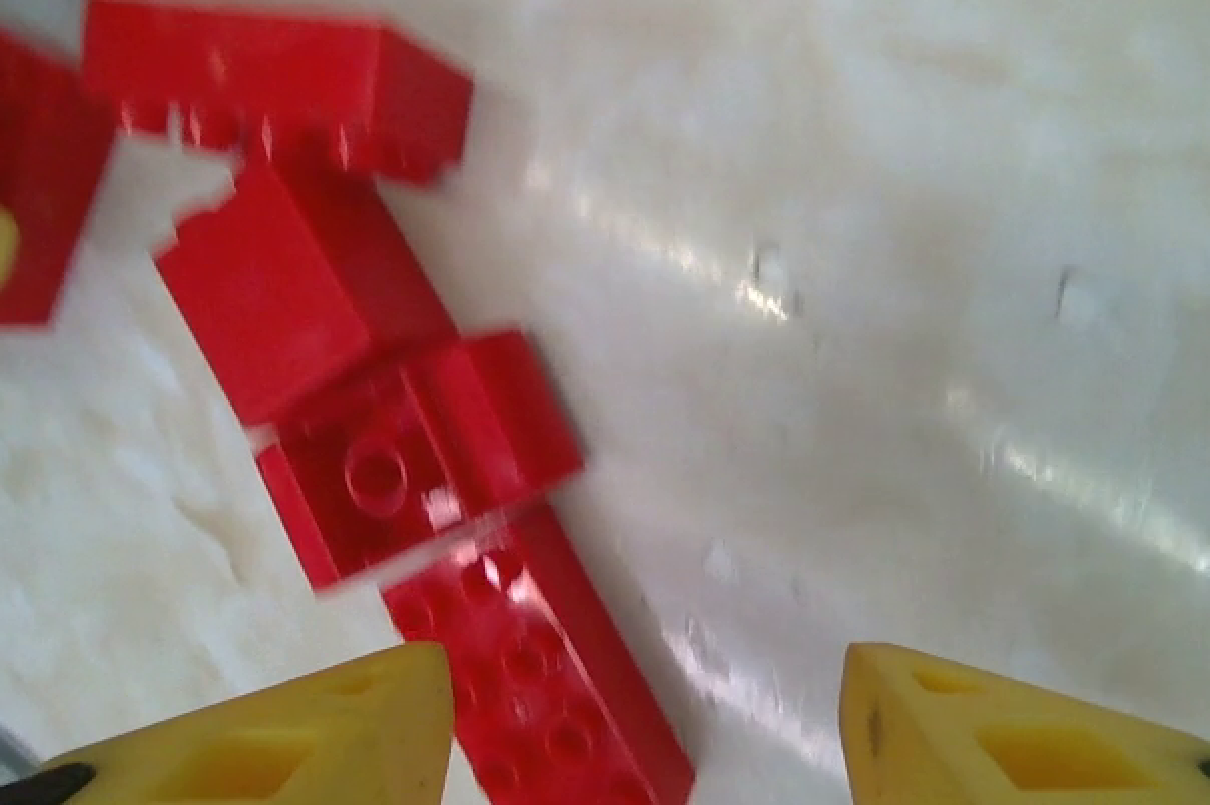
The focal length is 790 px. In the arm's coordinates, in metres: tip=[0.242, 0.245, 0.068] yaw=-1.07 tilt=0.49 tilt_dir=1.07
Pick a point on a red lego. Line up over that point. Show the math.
Red lego: at (581, 765)
Going straight down, the gripper lands at: (731, 557)
Offset right in the picture ≈ -0.023 m
Offset up in the picture ≈ -0.034 m
Picture right, in the arm's axes = (cos(yaw), sin(yaw)) = (cos(-1.07), sin(-1.07)) = (0.480, -0.877)
Picture up, in the arm's axes = (-sin(yaw), cos(yaw)) = (0.877, 0.480)
Move = offset right × picture right + offset up × picture up = -0.023 × (0.480, -0.877) + (-0.034) × (0.877, 0.480) = (-0.041, 0.004) m
Target = tip + move = (0.242, 0.245) + (-0.041, 0.004) = (0.201, 0.249) m
Length of the move = √((-0.041)² + 0.004²) = 0.041 m
Already lined up (within 0.02 m)? 0.041 ≥ 0.02, so no
